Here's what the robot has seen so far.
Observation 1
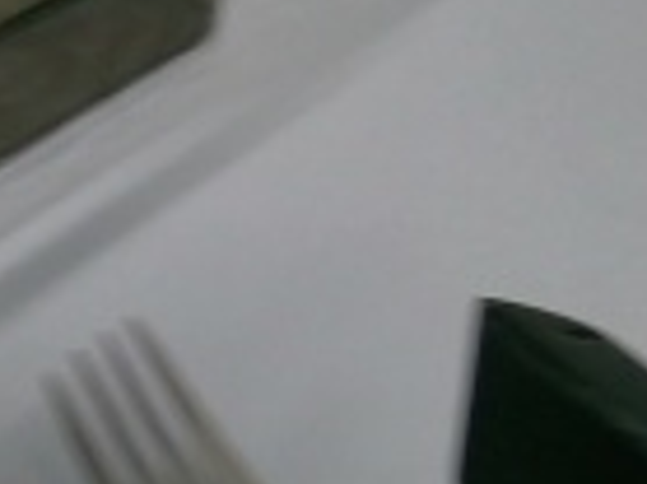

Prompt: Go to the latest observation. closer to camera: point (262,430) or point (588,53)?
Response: Point (262,430)

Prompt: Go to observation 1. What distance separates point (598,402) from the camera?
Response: 8.3 centimeters

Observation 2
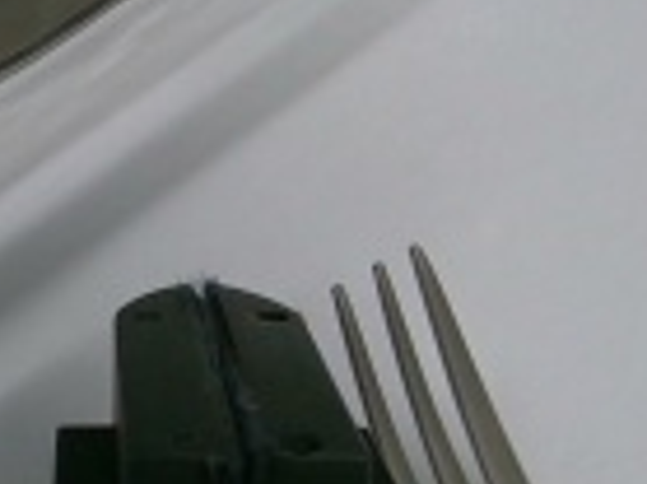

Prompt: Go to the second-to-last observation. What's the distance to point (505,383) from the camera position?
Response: 9.4 centimeters

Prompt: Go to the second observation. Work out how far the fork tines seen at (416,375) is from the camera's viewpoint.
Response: 13.1 centimeters

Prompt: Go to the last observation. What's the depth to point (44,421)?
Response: 11.8 centimeters

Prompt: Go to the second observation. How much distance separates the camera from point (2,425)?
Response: 11.7 centimeters

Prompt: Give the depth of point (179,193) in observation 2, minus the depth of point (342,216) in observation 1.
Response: -6.7 centimeters

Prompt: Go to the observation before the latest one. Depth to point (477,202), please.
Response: 21.5 centimeters

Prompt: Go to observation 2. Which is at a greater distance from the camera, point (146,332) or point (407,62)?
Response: Point (407,62)

